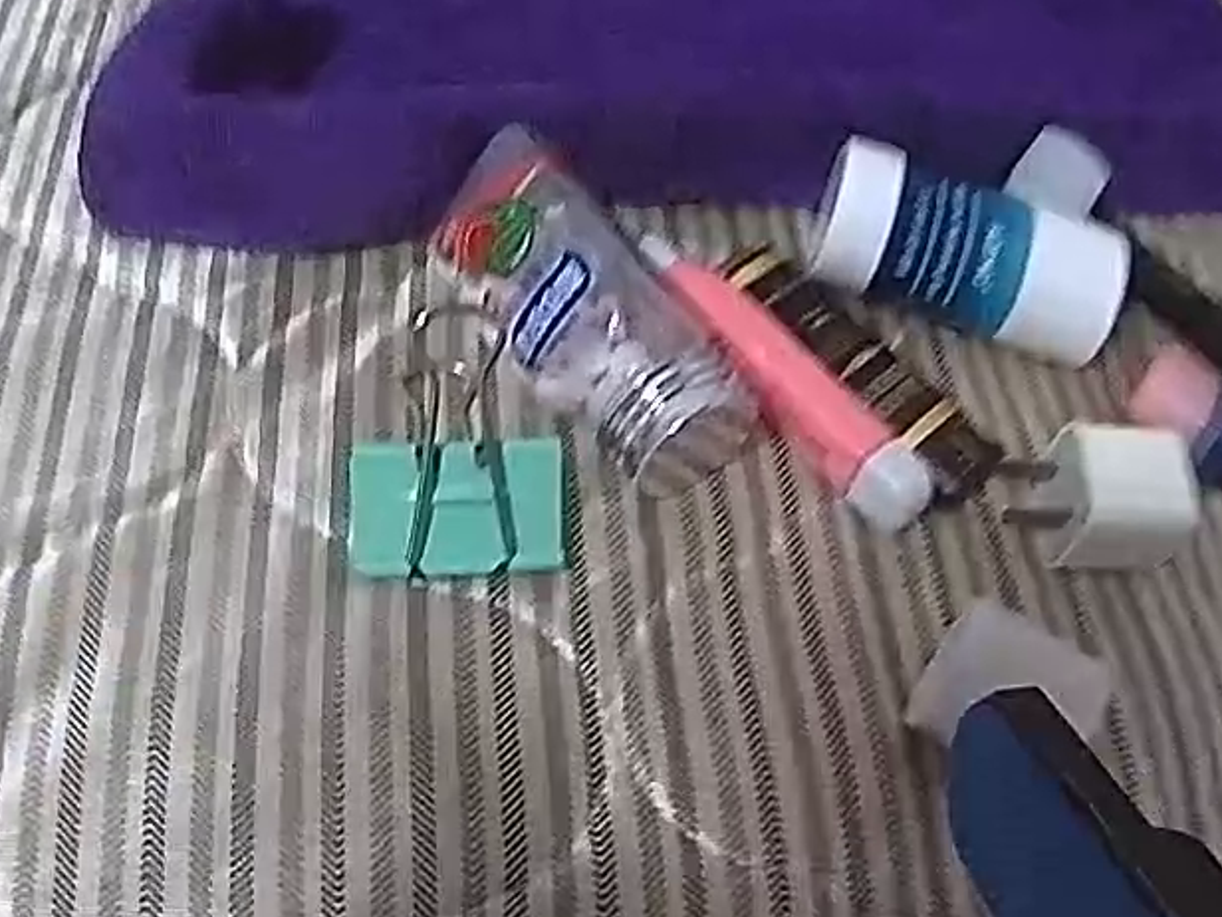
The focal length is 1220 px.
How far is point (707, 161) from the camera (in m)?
0.286
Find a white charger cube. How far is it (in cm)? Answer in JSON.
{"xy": [1117, 495], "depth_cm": 22.7}
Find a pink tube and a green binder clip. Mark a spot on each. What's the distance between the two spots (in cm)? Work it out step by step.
Pink tube: pixel (810, 390), depth ~ 25.4 cm
Green binder clip: pixel (457, 505), depth ~ 23.9 cm
Offset in the image plane ~ 7.9 cm
Depth offset = 25.4 - 23.9 = 1.5 cm
Straight-line distance = sqrt(offset in the image plane**2 + depth offset**2) = sqrt(7.9**2 + 1.5**2) = 8.0 cm
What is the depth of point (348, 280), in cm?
28.6
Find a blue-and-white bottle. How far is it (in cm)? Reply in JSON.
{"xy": [973, 251], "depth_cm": 26.2}
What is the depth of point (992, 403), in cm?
27.1
